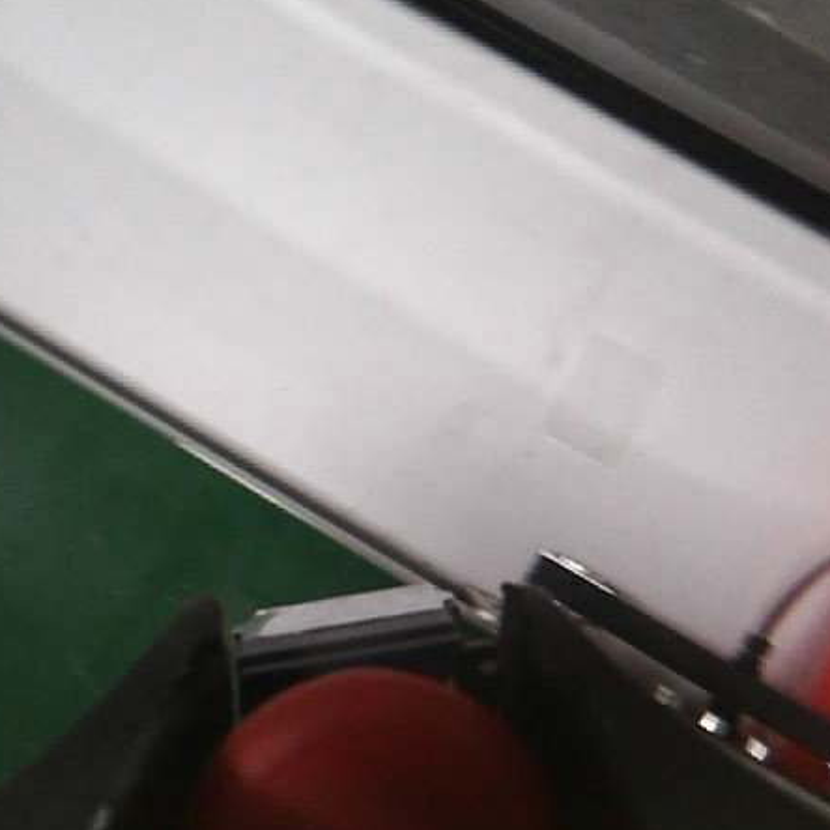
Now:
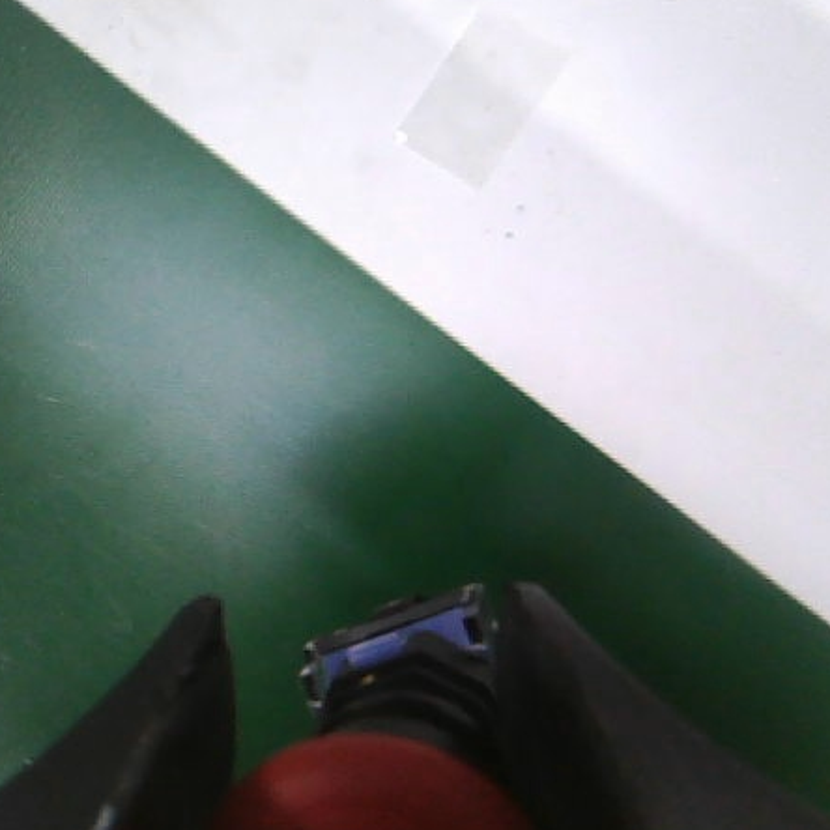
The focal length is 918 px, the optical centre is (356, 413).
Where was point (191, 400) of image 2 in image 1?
out of view
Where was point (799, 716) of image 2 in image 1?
[51, 451]
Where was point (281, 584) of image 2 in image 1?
out of view
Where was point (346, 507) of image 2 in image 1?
out of view
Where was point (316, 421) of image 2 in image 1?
out of view
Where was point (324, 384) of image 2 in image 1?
out of view
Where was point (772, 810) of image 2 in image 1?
on the gripper
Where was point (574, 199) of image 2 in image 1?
out of view
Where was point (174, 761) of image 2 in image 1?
on the gripper
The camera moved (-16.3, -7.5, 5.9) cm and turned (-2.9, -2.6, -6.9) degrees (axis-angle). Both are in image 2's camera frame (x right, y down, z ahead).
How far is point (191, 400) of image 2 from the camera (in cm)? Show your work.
Match in image 1: out of view, so can't triangulate
Depth ≈ 20.6 cm
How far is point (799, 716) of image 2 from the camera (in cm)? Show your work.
Match in image 1: (51, 451)
Lens distortion: small
With the camera's turn undone = (51, 451) rotated by (2.9, 2.6, 6.9) degrees = (97, 370)
Shift in x = 97 - 799 = -702 px
Pixels from centre = 97 - 356 = -259 px
Depth = (focal length * move right - pixels from centre * move ahead) / shift = (918 * (-16.3) - (-259) * 5.9) / (-702) = (-14963.4 - (-1528.1)) / (-702) = -13435.3 / (-702) = 19.1 cm
